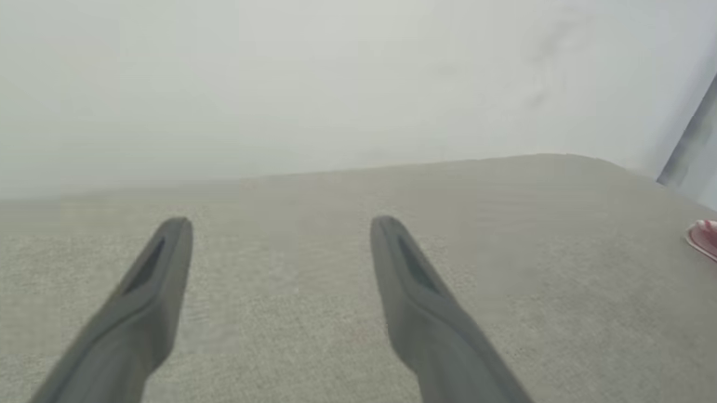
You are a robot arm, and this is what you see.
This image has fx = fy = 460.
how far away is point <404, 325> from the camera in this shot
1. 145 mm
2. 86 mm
2. 86 mm
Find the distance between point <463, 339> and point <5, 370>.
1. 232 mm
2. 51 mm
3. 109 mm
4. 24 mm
1. 232 mm
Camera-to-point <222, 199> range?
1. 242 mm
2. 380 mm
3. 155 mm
2. 380 mm
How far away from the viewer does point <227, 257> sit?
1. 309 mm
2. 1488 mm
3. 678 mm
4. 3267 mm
1. 309 mm
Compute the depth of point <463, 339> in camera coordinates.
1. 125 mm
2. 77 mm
2. 77 mm
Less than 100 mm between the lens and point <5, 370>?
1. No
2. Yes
1. No
